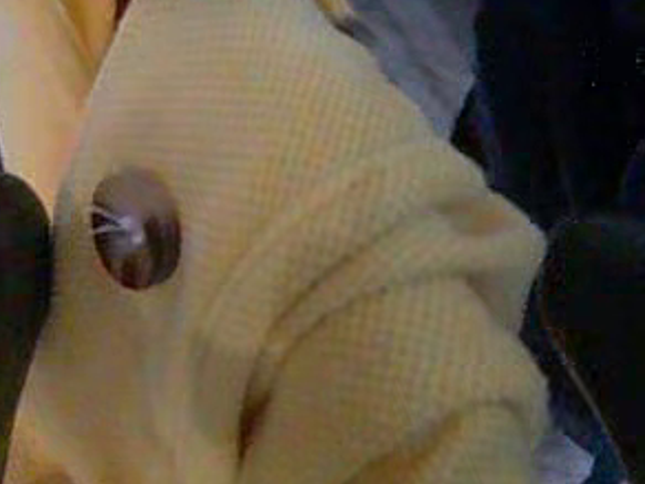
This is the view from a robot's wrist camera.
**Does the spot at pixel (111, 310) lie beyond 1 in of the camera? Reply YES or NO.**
YES

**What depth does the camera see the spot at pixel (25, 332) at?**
3.1 in

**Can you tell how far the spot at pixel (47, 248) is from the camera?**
3.1 in

